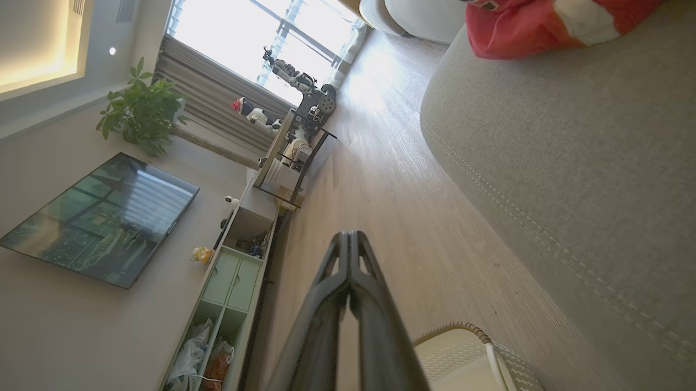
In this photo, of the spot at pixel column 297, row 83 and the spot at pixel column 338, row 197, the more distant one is the spot at pixel column 297, row 83.
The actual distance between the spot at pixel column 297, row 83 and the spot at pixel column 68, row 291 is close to 2.7 metres.
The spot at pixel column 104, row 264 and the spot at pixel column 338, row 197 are 1.6 metres apart.
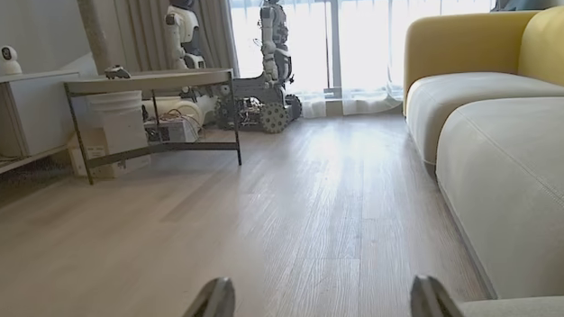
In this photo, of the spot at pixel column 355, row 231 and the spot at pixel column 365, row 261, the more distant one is the spot at pixel column 355, row 231.
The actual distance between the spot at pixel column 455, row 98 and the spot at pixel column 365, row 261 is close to 0.8 metres.
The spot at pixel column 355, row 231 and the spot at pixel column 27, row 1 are 2.3 metres apart.
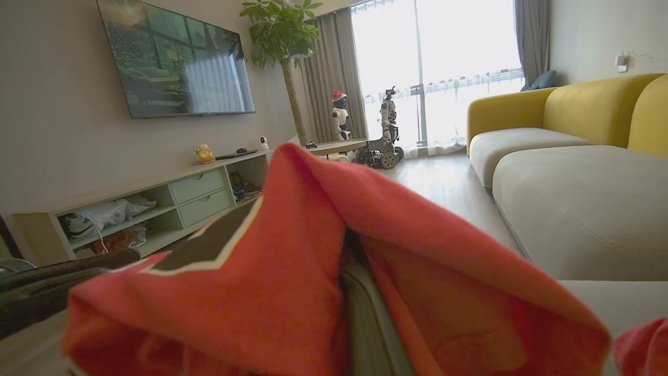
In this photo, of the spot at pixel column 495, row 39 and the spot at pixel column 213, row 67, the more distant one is the spot at pixel column 495, row 39.
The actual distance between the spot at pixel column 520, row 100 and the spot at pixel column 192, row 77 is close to 2.8 metres.
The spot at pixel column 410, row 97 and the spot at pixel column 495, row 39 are 1.2 metres apart.
